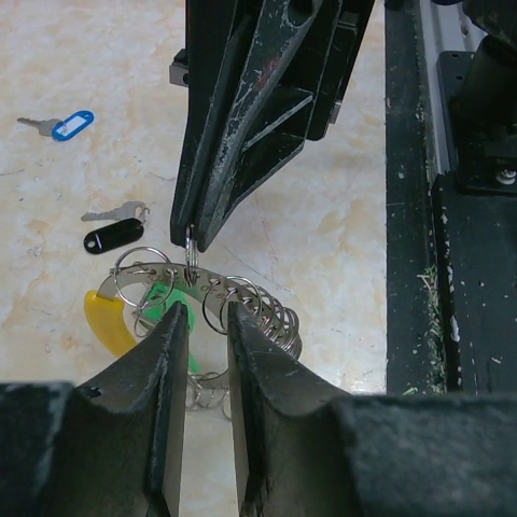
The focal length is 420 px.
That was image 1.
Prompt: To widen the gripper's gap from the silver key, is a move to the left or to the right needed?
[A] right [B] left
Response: [A]

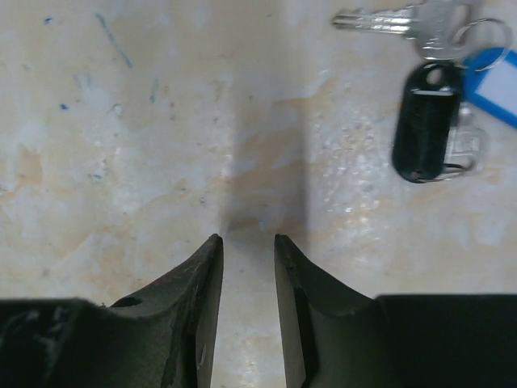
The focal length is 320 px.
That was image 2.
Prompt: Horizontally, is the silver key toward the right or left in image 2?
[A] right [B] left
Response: [A]

